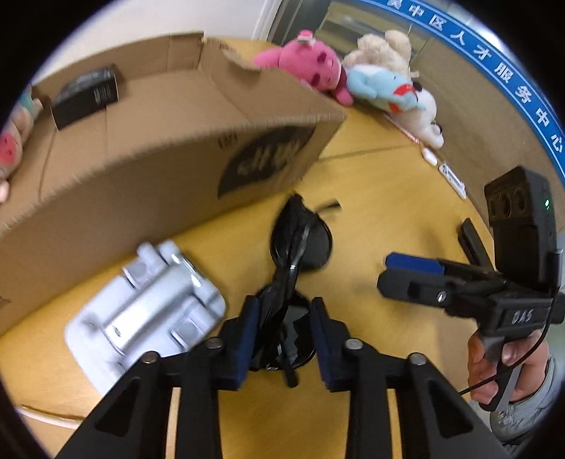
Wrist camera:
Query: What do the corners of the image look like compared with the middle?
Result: Black, with a rounded dark edge
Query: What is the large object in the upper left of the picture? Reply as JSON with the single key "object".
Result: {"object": "open cardboard box"}
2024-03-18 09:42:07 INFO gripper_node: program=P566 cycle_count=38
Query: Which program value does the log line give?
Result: P566
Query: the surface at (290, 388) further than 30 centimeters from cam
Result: No
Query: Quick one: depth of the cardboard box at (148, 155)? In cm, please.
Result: The depth is 7.2 centimeters.
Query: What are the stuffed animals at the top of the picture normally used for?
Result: Playing with or cuddling
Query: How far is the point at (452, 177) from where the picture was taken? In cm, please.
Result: That's 39.2 centimeters.
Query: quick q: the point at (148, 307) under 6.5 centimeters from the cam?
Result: No
